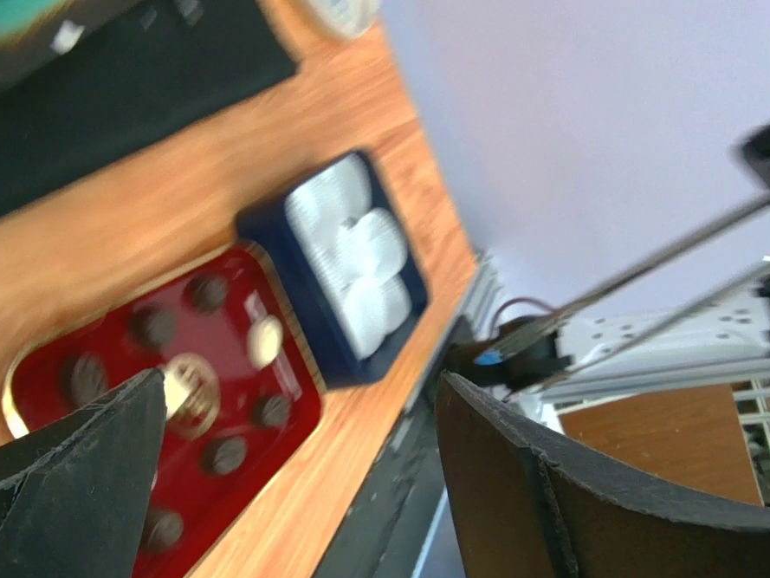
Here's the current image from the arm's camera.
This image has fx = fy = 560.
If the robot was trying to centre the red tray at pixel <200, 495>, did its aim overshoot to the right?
Yes.

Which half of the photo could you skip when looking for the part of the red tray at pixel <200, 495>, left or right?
Right.

